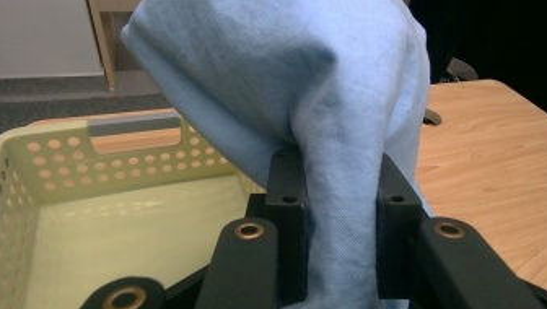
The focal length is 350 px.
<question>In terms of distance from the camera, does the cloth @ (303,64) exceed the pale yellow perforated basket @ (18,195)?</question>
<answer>no</answer>
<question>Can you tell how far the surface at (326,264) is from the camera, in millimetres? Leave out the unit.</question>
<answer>79</answer>
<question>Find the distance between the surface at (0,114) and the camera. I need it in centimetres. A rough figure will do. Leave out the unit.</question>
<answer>134</answer>
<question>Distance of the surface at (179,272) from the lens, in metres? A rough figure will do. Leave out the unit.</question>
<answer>0.31</answer>
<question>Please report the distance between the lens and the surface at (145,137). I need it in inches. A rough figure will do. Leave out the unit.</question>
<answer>17</answer>
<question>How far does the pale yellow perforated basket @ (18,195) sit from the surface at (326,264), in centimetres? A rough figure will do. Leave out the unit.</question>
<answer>31</answer>
